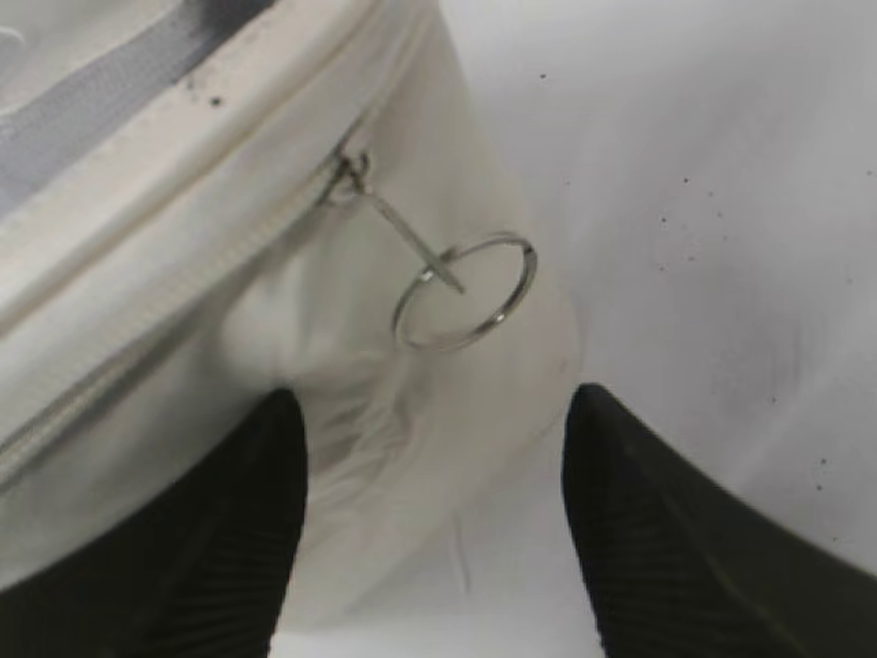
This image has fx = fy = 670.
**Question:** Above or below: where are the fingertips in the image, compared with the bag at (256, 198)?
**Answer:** below

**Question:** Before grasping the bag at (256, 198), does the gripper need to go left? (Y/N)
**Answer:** Y

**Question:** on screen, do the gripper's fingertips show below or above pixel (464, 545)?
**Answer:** above

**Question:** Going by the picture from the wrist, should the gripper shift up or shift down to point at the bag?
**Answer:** up

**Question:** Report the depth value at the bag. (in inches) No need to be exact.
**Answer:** 3

